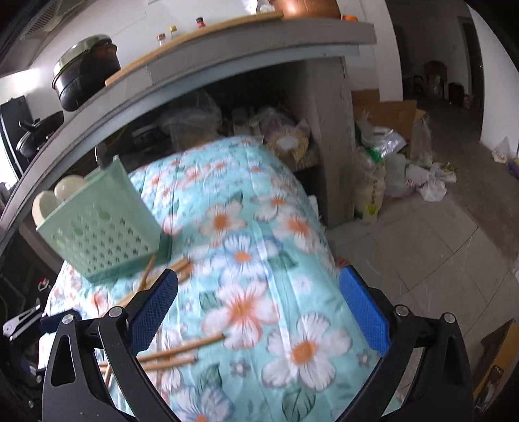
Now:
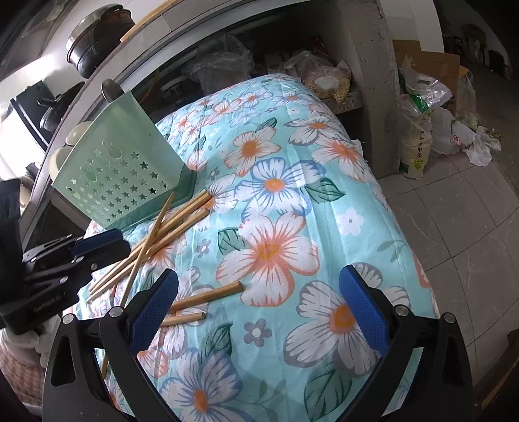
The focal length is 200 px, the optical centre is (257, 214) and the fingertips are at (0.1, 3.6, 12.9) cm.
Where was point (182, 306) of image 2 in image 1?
[175, 352]
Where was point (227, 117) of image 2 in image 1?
[199, 184]
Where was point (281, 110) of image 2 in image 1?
[247, 184]
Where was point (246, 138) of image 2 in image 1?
[217, 210]
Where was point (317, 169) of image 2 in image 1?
[276, 244]
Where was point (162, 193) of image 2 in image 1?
[143, 255]
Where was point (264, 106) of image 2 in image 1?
[232, 177]
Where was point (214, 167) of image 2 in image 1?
[189, 234]
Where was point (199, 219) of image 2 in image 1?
[181, 282]
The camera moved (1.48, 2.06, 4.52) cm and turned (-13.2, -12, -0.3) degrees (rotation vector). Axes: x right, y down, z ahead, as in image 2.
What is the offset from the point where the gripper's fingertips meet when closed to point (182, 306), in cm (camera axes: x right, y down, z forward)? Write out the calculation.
Match in image 1: (175, 352)
Lens distortion: too large to triangulate
Estimated depth ≈ 13.8 cm
Right of the camera ≈ -5.9 cm
Down from the camera ≈ 7.2 cm
Offset = (right, down, depth) − fingertips = (-5.9, 7.2, 13.8) − (0.1, 3.6, 12.9) = (-6.0, 3.6, 0.9) cm
Would closing now pinch that exact spot? no
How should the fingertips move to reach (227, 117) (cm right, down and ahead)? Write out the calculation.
Match in image 1: (199, 184)
Lens distortion: too large to triangulate
Estimated depth ≈ 27.7 cm
Right of the camera ≈ -4.4 cm
Down from the camera ≈ -14.8 cm
Offset = (right, down, depth) − fingertips = (-4.4, -14.8, 27.7) − (0.1, 3.6, 12.9) = (-4.5, -18.4, 14.8) cm
Would closing now pinch that exact spot? no
